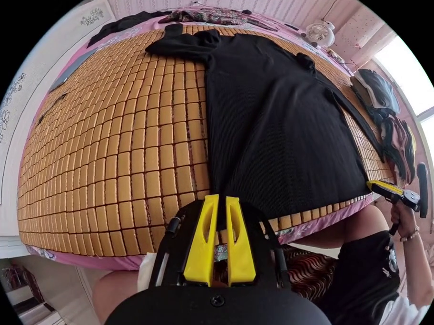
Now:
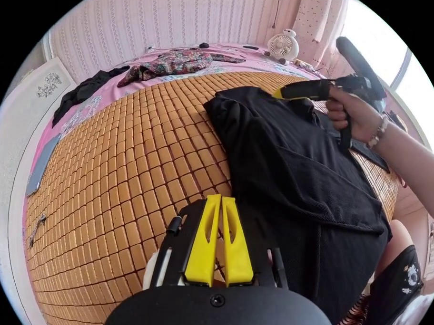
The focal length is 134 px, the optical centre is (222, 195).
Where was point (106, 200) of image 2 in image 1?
[128, 71]
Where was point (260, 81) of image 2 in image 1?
[279, 43]
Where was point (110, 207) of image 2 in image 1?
[129, 74]
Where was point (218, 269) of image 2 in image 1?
[185, 104]
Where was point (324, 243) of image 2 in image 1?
[285, 129]
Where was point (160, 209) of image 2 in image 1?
[163, 74]
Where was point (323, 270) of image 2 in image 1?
[280, 149]
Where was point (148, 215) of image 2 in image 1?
[154, 76]
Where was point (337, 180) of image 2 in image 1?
[315, 108]
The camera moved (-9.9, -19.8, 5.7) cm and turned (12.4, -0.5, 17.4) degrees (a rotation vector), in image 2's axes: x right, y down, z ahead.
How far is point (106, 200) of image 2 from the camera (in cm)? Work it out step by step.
In image 1: (128, 71)
Lens distortion: too large to triangulate
Depth: about 20.6 cm
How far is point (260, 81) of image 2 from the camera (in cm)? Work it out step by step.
In image 1: (279, 43)
Lens distortion: too large to triangulate
Depth: about 42.4 cm
